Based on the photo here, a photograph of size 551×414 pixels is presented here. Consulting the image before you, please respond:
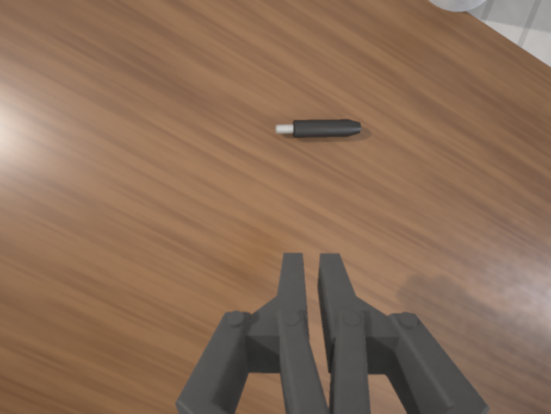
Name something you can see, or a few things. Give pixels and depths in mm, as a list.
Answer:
- plug [320,128]: 177 mm

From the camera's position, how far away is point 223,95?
0.181 meters

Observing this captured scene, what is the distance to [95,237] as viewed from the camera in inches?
6.81

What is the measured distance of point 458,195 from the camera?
0.199 metres

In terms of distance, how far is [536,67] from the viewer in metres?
0.204

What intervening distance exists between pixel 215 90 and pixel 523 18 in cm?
21.5

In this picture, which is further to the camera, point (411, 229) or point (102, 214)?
point (411, 229)

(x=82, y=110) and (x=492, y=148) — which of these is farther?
(x=492, y=148)

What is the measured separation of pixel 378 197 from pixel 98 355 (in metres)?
0.193

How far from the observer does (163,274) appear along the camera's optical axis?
0.177 m

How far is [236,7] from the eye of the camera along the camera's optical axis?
18.1 cm

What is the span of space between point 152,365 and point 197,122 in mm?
147

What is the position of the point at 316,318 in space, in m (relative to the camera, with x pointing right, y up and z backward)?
(0.026, -0.070, -0.188)

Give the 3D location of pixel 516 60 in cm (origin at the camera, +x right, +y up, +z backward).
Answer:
(16.4, 9.9, -20.3)

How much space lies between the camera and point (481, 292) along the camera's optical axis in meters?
0.201

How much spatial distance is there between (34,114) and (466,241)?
0.276 metres

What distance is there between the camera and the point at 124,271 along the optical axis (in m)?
0.175
